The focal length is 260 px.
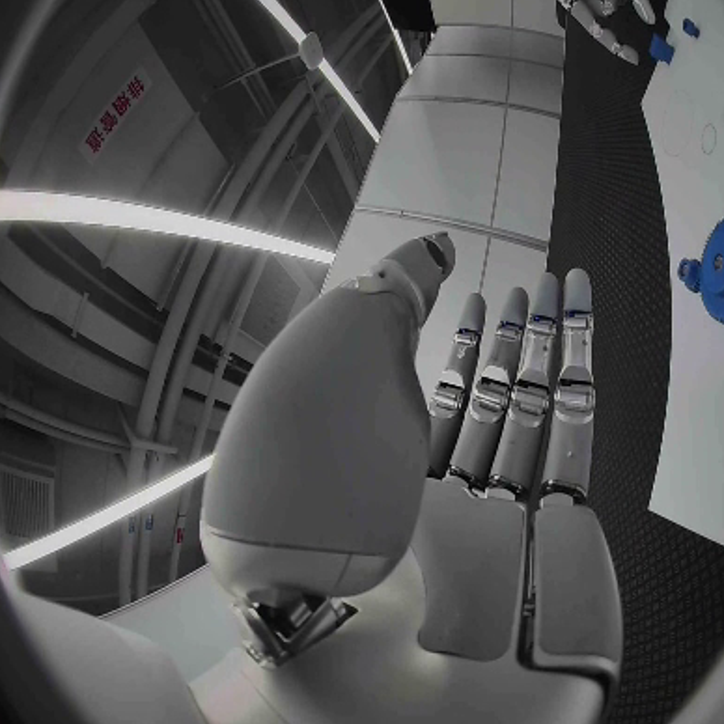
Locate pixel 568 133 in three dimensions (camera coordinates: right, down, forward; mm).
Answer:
(469, -420, 350)

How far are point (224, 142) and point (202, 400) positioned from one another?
2.075m

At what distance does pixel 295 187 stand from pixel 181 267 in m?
1.227

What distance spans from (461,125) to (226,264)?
2156 mm

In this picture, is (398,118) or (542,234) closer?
(542,234)

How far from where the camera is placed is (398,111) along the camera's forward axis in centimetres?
153.5

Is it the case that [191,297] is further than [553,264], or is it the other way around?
[191,297]

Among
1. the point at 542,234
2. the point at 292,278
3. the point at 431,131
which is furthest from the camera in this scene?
the point at 292,278

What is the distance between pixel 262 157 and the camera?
1923 millimetres

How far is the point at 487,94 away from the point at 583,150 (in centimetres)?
167.6

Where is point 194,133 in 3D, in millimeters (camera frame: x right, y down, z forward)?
(-1488, -1487, 1533)

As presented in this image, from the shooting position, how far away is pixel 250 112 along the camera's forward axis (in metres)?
2.058

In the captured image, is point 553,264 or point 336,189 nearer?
point 553,264

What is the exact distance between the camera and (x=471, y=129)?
1270mm

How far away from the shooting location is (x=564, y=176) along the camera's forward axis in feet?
1.261

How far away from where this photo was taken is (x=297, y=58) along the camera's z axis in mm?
1976

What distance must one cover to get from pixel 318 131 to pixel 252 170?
1066mm

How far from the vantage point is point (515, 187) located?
43.42 inches

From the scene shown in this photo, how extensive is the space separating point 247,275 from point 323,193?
4.651 feet

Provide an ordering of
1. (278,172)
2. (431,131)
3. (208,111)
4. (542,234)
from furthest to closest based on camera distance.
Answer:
(278,172), (208,111), (431,131), (542,234)

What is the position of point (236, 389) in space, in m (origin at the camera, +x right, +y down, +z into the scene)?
(-1.383, 0.253, 2.595)

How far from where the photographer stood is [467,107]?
131.5 cm

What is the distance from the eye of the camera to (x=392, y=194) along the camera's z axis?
1.401 metres
